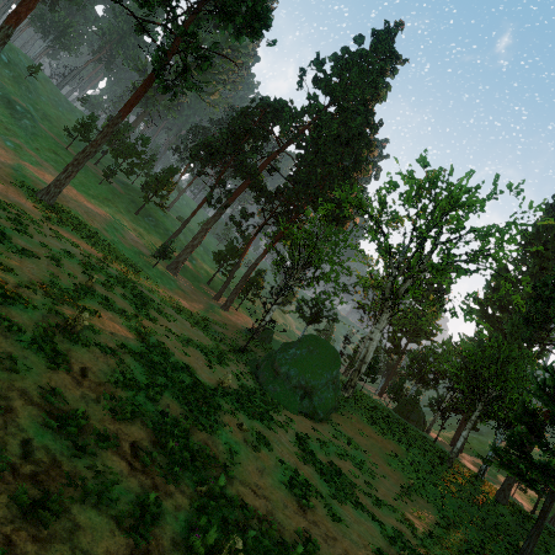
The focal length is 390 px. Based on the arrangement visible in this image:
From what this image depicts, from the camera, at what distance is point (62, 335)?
13.8m

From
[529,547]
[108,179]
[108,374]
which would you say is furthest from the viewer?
[108,179]

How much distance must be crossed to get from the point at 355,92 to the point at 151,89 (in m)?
46.8

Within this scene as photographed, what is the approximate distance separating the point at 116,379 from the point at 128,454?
340 cm

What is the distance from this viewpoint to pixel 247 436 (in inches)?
661

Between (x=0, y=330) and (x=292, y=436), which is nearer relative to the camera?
(x=0, y=330)

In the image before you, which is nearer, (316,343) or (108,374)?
(108,374)

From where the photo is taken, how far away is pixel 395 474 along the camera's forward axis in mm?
24894

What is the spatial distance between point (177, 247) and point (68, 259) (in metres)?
36.0

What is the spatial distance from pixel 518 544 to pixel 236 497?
21.0 m

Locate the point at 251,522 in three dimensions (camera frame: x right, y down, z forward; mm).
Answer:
(-607, 6668, 11751)

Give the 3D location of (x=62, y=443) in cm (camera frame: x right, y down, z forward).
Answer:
(-442, 341, 925)

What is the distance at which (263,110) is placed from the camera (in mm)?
50311

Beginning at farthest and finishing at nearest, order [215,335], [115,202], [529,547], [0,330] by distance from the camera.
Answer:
[115,202], [215,335], [529,547], [0,330]

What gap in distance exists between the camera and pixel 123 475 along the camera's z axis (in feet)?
32.1

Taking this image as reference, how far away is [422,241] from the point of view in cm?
3154

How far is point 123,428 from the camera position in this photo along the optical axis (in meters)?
11.5

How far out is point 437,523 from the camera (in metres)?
21.5

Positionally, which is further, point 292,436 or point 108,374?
point 292,436

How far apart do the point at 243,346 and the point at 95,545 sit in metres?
28.2

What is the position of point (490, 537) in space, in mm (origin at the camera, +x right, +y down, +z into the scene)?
(12045, 14440, 22362)

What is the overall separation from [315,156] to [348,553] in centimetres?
3901

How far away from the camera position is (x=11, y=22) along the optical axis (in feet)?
80.7
